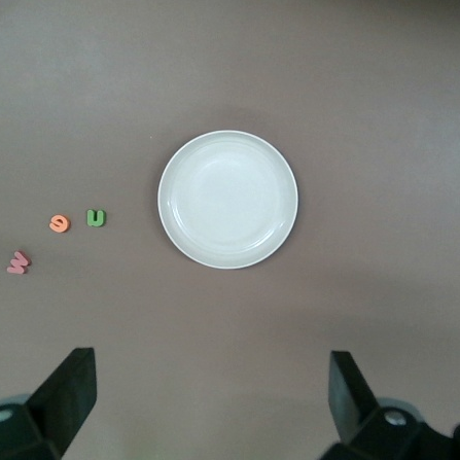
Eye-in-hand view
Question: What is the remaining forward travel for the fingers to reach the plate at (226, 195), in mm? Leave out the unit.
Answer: 426

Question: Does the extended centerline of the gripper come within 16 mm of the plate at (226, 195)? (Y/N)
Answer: N

